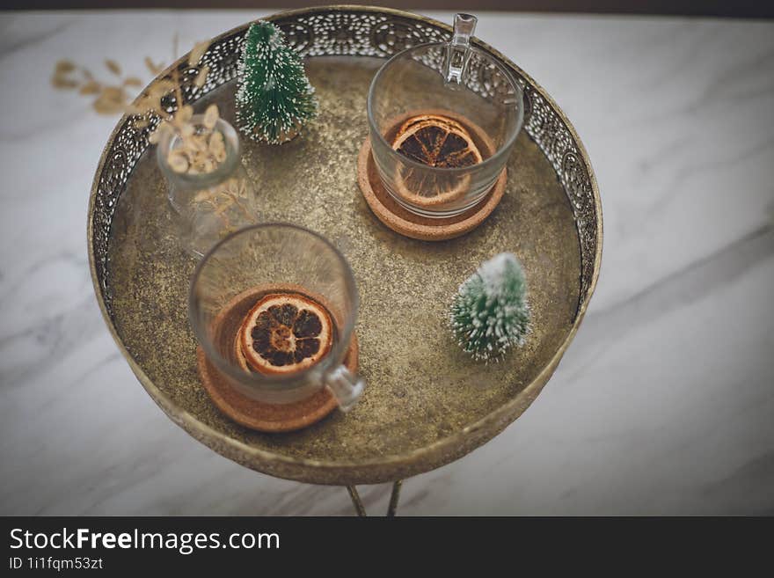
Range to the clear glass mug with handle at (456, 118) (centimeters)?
Approximately 65.0 centimeters.
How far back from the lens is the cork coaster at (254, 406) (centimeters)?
Approximately 59.5 centimeters.
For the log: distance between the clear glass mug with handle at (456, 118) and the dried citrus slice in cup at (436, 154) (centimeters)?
Approximately 3.4 centimeters.
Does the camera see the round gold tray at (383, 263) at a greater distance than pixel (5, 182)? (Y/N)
N.
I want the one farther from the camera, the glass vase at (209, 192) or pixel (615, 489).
Pixel (615, 489).
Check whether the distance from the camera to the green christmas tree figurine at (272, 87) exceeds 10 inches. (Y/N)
Y.
